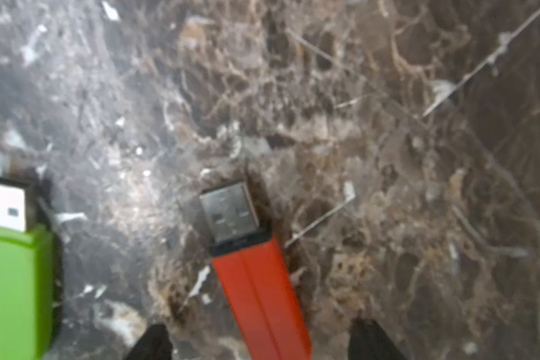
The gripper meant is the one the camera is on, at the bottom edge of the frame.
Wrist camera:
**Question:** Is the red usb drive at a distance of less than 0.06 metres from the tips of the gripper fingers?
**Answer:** Yes.

